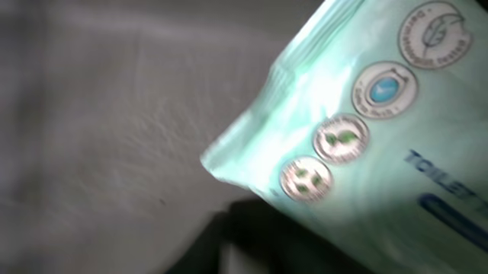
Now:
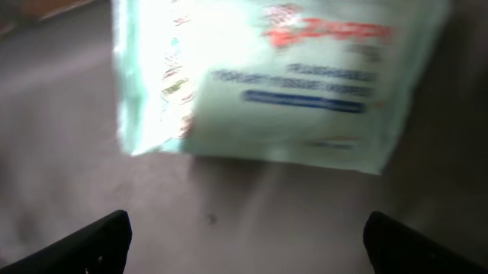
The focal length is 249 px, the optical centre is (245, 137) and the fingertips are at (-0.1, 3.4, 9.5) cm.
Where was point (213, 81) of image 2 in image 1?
[402, 160]
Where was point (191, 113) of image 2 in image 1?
[330, 179]
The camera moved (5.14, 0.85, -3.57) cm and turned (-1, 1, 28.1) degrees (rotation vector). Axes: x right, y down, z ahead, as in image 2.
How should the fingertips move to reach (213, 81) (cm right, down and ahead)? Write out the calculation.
In image 1: (402, 160)
Lens distortion: small
Corrected for the turn = (402, 160) rotated by (1, -1, -28.1) degrees = (388, 81)
Parallax in x = 388 − 213 = 175 px
Pixels from centre = 388 − 245 = 143 px
Depth = (focal length × move right − pixels from centre × move ahead) / parallax = (249 × 5.14 − 143 × (-3.57)) / 175 = (1279.86 − (-510.51)) / 175 = 1790.37 / 175 = 10.2 cm
Right of the camera = (x − centre x) × depth / focal length = (213 − 245) × 10.2 / 249 = -1.3 cm
Down from the camera = (y − centre y) × depth / focal length = (81 − 137) × 10.2 / 249 = -2.3 cm
Offset = (right, down, depth) − fingertips = (-1.3, -2.3, 10.2) − (-0.1, 3.4, 9.5) = (-1.2, -5.7, 0.7) cm
Is that point where the fingertips would close? no
